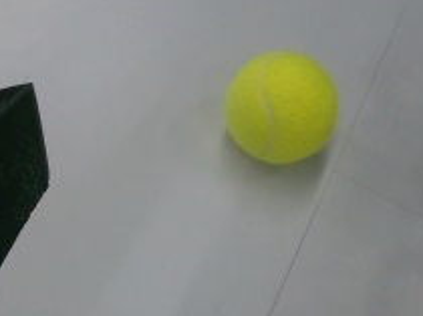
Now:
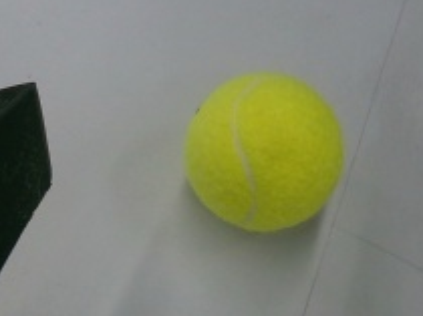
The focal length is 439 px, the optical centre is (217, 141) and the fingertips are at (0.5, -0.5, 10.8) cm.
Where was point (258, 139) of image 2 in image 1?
[275, 89]
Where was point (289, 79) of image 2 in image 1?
[299, 54]
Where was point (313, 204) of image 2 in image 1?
[314, 140]
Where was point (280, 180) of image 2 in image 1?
[290, 117]
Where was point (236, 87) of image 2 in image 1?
[261, 58]
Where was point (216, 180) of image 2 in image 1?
[246, 119]
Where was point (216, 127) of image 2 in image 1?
[247, 82]
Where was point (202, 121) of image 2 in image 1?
[237, 81]
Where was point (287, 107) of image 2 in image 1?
[296, 70]
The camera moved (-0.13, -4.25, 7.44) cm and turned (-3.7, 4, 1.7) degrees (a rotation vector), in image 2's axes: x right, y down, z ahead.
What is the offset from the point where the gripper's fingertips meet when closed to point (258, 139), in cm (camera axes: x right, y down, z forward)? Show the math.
Same point in image 1: (275, 89)
Lens distortion: small
With the camera's turn undone = (275, 89) rotated by (3.7, -4, -1.7) degrees = (242, 59)
Disparity in y = 59 − 139 = -80 px
Pixels from centre = 59 − 141 = -82 px
Depth = (focal length × move down − pixels from centre × move ahead) ÷ disparity = (439 × (-4.25) − (-82) × 7.44) ÷ (-80) = (-1865.75 − (-610.08)) ÷ (-80) = -1255.67 ÷ (-80) = 15.7 cm
Right of the camera = (x − centre x) × depth ÷ focal length = (258 − 217) × 15.7 ÷ 439 = 1.5 cm
Down from the camera = (y − centre y) × depth ÷ focal length = (139 − 141) × 15.7 ÷ 439 = -0.1 cm
From the fingertips = (right, down, depth) − fingertips = (1.5, -0.1, 15.7) − (0.5, -0.5, 10.8) = (1.0, 0.4, 4.9) cm
Between the fingers? no
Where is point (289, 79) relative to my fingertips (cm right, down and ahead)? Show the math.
Same point in image 1: (299, 54)
Lens distortion: small
With the camera's turn undone = (299, 54) rotated by (3.7, -4, -1.7) degrees = (266, 23)
Disparity in y = 23 − 79 = -56 px
Pixels from centre = 23 − 141 = -118 px
Depth = (focal length × move down − pixels from centre × move ahead) ÷ disparity = (439 × (-4.25) − (-118) × 7.44) ÷ (-56) = (-1865.75 − (-877.92)) ÷ (-56) = -987.83 ÷ (-56) = 17.6 cm
Right of the camera = (x − centre x) × depth ÷ focal length = (289 − 217) × 17.6 ÷ 439 = 2.9 cm
Down from the camera = (y − centre y) × depth ÷ focal length = (79 − 141) × 17.6 ÷ 439 = -2.5 cm
From the fingertips = (right, down, depth) − fingertips = (2.9, -2.5, 17.6) − (0.5, -0.5, 10.8) = (2.4, -2.0, 6.8) cm
Between the fingers? no
